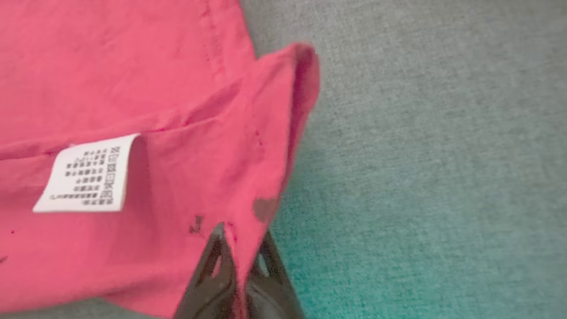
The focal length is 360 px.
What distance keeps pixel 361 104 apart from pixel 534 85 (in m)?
0.055

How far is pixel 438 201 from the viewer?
0.388ft

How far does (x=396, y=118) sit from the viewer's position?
0.429ft

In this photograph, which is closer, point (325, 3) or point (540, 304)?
point (540, 304)

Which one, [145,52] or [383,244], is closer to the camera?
[383,244]

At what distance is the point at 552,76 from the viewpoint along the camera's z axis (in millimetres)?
131

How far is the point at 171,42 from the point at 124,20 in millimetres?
30

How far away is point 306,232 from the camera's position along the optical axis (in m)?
0.119

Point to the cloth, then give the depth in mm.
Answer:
(26,95), 152 mm

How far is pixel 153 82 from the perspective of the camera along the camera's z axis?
0.477 feet

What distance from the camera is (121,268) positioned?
4.47 inches

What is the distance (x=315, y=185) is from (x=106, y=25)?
4.87 inches

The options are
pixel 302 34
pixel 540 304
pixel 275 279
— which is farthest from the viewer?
pixel 302 34

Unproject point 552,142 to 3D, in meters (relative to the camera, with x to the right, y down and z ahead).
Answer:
(0.084, -0.005, 0.122)

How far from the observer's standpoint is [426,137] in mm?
127

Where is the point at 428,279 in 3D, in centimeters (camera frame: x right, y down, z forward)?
(4.4, 3.7, 11.0)

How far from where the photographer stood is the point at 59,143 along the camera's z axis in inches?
5.22

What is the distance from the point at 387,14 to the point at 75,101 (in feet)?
0.436
